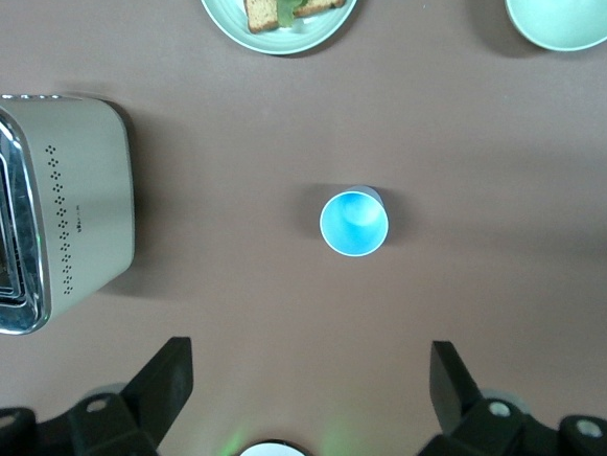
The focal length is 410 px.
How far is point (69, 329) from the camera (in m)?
0.649
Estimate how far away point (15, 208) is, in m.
0.394
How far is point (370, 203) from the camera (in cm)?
52.8
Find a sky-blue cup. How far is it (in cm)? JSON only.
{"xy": [353, 218], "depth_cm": 54.0}
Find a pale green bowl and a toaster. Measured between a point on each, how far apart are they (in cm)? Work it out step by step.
Pale green bowl: pixel (569, 1), depth ~ 43.9 cm
Toaster: pixel (66, 197), depth ~ 43.3 cm
Difference across the image ~ 58.7 cm
Depth difference = 43.9 - 43.3 = 0.6 cm
Straight-line distance = sqrt(difference across the image**2 + depth difference**2) = sqrt(58.7**2 + 0.6**2) = 58.7 cm
